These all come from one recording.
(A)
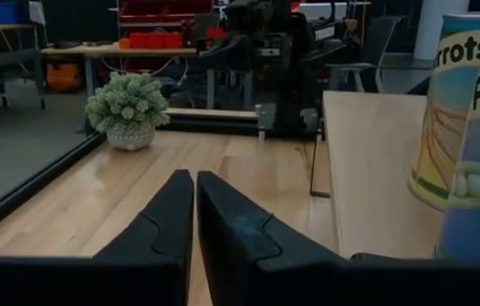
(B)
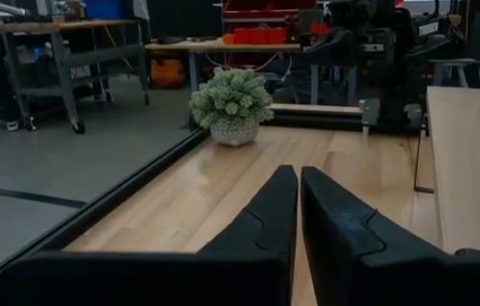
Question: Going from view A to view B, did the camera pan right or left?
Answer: left

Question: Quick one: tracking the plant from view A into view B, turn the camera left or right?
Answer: right

